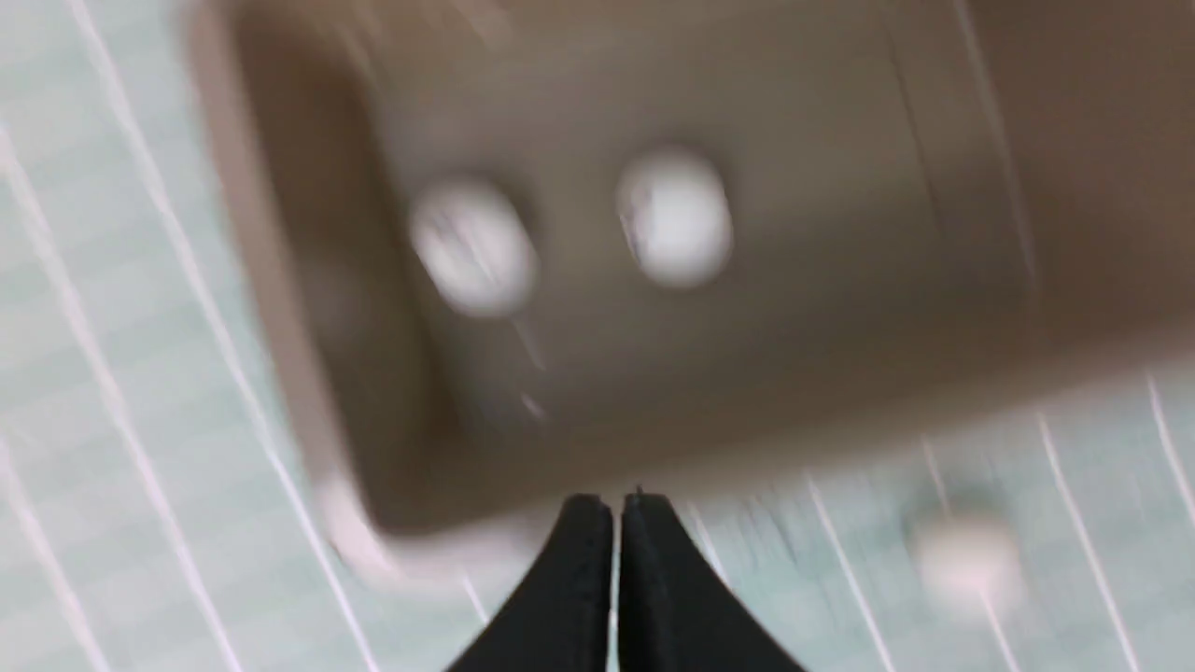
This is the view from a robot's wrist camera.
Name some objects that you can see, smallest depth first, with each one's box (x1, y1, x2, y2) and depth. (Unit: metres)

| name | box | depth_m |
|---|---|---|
| white round object | [411, 180, 538, 317] | 0.293 |
| white round object | [617, 148, 733, 288] | 0.320 |
| brown cardboard box | [190, 0, 1195, 539] | 0.341 |
| white round object | [912, 513, 1024, 619] | 0.348 |

